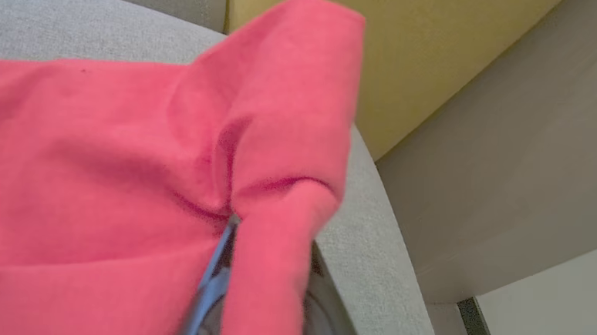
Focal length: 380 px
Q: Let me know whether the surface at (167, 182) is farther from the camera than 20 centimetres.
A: no
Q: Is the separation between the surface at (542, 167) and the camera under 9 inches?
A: no
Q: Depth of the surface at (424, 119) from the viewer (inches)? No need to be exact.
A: The depth is 22 inches.
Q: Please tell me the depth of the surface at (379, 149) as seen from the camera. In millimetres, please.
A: Looks like 599 millimetres.
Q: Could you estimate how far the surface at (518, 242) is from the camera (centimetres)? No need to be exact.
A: It's 52 centimetres away.
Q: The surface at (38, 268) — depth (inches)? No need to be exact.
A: It's roughly 4 inches from the lens.
